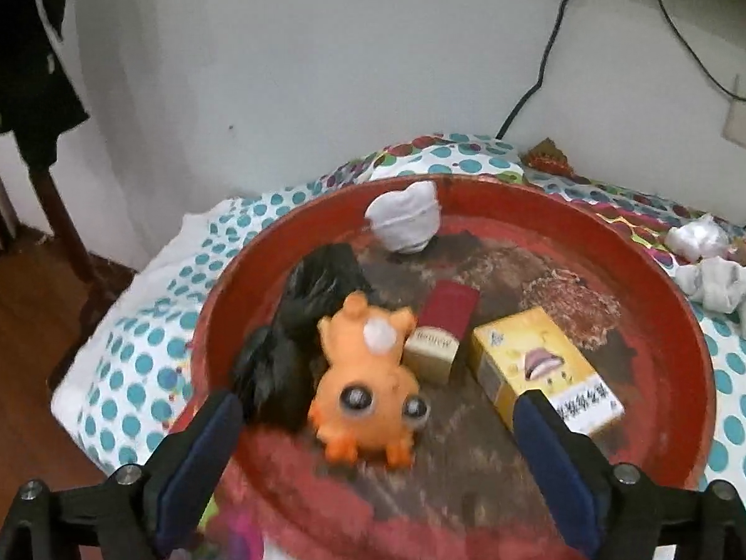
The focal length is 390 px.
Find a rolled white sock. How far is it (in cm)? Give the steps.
Pixel: (403, 223)
Endpoints: (372, 232), (439, 208)
Size in pixels = sqrt((439 - 372)^2 + (232 - 208)^2) = 71 px
Actual size: about 5.7 cm
Distance from the camera = focal length * actual size / size in pixels = 390 * 5.7 / 71 = 31.3 cm
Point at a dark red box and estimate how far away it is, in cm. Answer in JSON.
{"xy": [440, 330], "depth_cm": 21.3}
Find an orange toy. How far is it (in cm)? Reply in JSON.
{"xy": [369, 384], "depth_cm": 17.1}
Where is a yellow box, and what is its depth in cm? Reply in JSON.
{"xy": [540, 374], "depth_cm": 18.7}
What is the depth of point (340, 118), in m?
0.52
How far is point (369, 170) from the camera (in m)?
0.42
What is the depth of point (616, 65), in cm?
33.0
